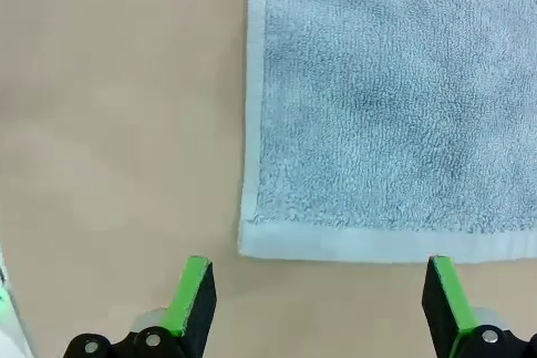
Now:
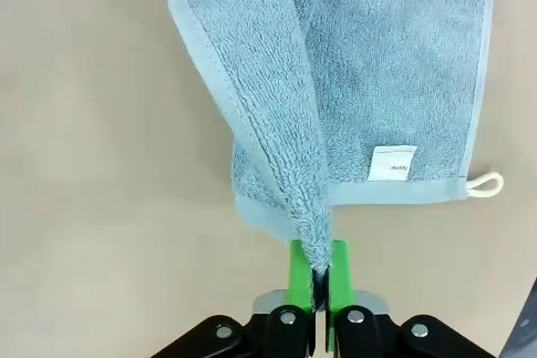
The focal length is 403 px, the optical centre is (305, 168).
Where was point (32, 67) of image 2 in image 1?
[245, 43]
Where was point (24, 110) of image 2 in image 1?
[219, 115]
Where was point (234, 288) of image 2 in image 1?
hidden
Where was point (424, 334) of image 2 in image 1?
on the gripper
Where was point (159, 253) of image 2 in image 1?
[399, 323]
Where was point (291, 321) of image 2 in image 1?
on the gripper
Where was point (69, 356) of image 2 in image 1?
out of view
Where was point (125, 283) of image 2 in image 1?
out of view
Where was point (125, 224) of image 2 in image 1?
[363, 289]
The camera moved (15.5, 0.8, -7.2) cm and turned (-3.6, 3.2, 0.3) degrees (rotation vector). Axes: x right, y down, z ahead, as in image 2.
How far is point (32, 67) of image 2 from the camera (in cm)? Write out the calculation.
In image 1: (245, 43)
Lens distortion: too large to triangulate
Depth: about 22.8 cm
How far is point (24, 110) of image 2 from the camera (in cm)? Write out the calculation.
In image 1: (219, 115)
Lens distortion: too large to triangulate
Depth: about 23.8 cm
